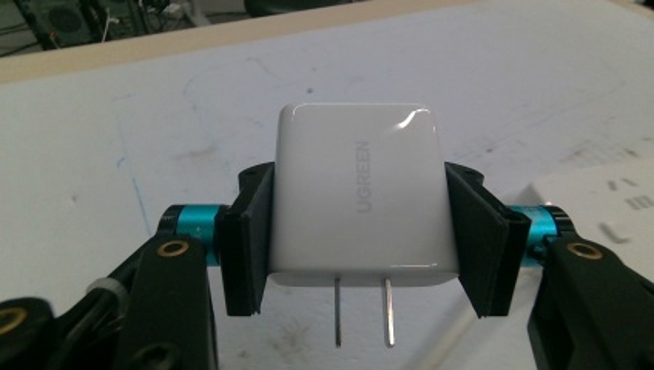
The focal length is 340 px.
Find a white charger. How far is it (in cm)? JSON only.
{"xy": [364, 233], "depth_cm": 9.0}
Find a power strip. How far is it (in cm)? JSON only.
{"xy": [602, 195], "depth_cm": 19.1}
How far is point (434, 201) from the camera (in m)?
0.09
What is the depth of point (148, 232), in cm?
18.1
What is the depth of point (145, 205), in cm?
19.1
